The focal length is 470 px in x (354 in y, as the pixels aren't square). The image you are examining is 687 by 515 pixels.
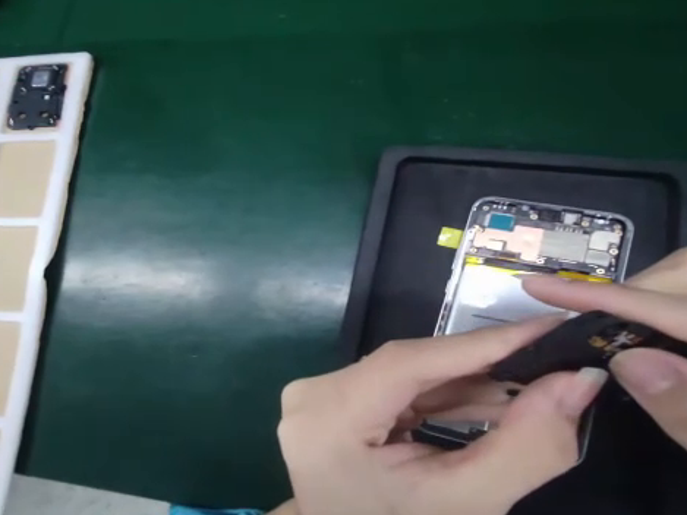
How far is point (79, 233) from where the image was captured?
0.293 m

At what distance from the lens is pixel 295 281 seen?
27.5cm

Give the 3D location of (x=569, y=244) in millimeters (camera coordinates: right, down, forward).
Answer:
(111, -9, 261)

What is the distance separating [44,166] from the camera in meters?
0.290

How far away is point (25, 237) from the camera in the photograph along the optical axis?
281mm

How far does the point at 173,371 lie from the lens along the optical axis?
0.267 meters

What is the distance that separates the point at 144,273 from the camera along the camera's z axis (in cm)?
28.2

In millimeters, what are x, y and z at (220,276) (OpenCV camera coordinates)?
(-75, 15, 277)

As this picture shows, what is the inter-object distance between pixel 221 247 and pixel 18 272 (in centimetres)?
13.6

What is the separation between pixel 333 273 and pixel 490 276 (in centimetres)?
8.2

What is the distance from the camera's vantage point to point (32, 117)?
0.301 metres

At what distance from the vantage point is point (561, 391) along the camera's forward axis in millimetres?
148

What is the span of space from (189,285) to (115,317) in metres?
0.055

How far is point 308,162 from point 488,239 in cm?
12.0

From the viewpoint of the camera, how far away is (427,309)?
0.255 m

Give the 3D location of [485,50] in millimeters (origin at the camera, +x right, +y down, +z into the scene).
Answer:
(87, -172, 309)

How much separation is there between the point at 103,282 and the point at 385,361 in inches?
8.41
